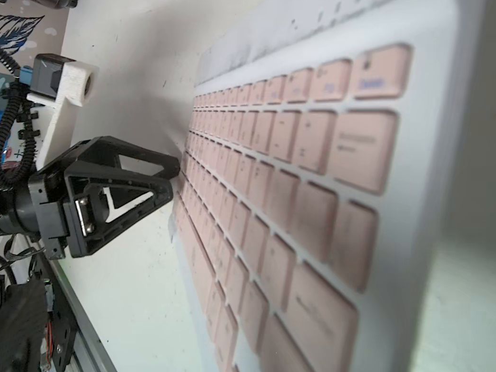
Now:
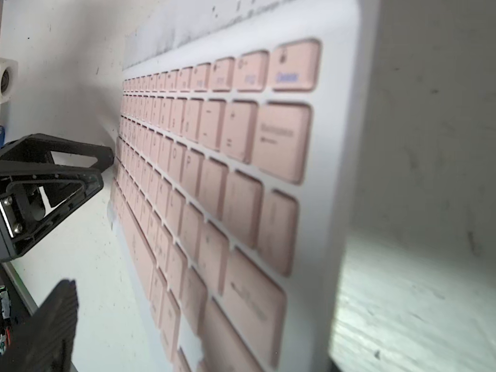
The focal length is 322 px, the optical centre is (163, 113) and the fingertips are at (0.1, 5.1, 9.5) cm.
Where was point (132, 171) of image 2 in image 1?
[197, 184]
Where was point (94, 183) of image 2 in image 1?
[164, 193]
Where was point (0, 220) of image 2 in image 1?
[75, 218]
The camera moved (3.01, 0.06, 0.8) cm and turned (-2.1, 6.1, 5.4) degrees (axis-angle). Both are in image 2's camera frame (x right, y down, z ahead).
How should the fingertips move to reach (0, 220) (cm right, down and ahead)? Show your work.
In image 1: (75, 218)
Lens distortion: small
With the camera's turn undone = (75, 218) rotated by (2.1, -6.1, -5.4) degrees = (48, 218)
Shift in x = 48 − 0 = 48 px
Pixels from centre = 48 − 163 = -115 px
Depth = (focal length × move right − pixels from centre × move ahead) ÷ shift = (322 × 3.01 − (-115) × 0.8) ÷ 48 = (969.22 − (-92)) ÷ 48 = 1061.22 ÷ 48 = 22.1 cm
Right of the camera ≈ -11.2 cm
Down from the camera ≈ 6.9 cm
Offset = (right, down, depth) − fingertips = (-11.2, 6.9, 22.1) − (0.1, 5.1, 9.5) = (-11.3, 1.8, 12.6) cm
Is that point where the fingertips would close? no
